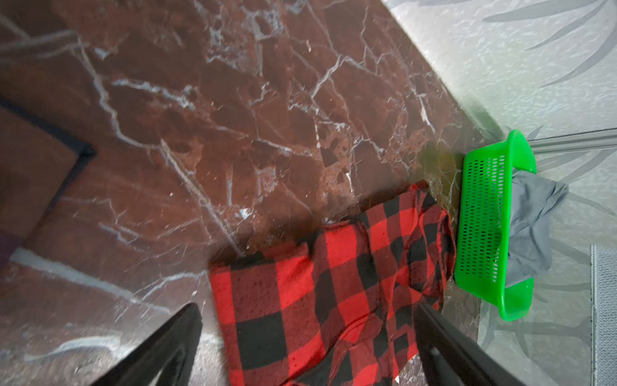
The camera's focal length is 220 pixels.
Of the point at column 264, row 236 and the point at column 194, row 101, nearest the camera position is the point at column 194, row 101.
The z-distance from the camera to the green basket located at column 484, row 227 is forty-six centimetres.
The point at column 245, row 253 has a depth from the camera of twenty-two centimetres.
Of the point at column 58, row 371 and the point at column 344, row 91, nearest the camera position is the point at column 58, row 371.
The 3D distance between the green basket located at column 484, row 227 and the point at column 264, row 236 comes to forty-eight centimetres.
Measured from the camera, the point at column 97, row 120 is sixteen centimetres away.
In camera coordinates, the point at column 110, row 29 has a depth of sixteen centimetres.
